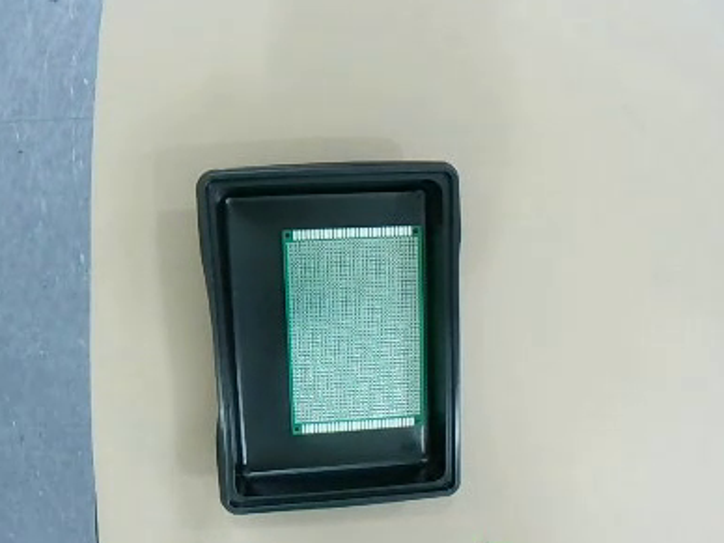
Question: What length does the black tray at <275, 467> have (inches)?
Answer: About 7.5 inches

Question: need width of the black tray at <275, 467>
In inches, please.
Answer: About 5.2 inches

Question: The green board at <353, 280>, length end to end (inches)?
Answer: About 4.7 inches

Question: Give your best guess for how wide the green board at <353, 280> is. In inches, please.
Answer: About 3.1 inches

Question: What's the depth to the black tray at <275, 467> (inches)?
Answer: About 15.8 inches

